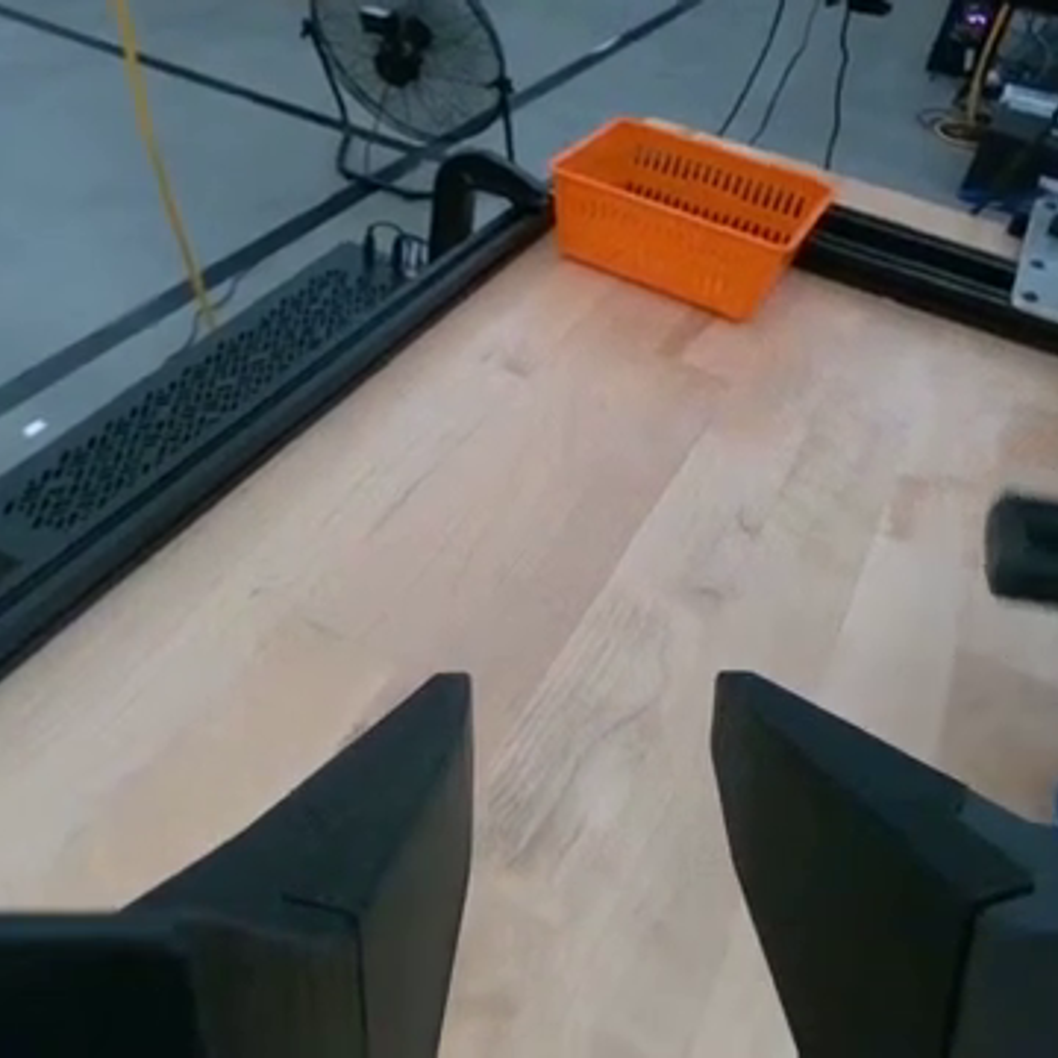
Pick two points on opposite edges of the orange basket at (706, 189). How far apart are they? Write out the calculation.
Physical size ≈ 15.5 cm
Edge pixels: (554, 162), (793, 253)
Apparent size = √((793 - 554)² + (253 - 162)²) = 256 px
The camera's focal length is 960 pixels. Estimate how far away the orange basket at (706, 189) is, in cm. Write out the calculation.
Depth = focal length × physical size / apparent size = 960 × 15.5 / 256 = 58.1 cm
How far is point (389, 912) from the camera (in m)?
0.064
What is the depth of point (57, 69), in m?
2.881
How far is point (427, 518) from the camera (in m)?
0.411
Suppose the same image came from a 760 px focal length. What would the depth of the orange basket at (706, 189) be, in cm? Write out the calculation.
Depth = focal length × physical size / apparent size = 760 × 15.5 / 256 = 46.0 cm
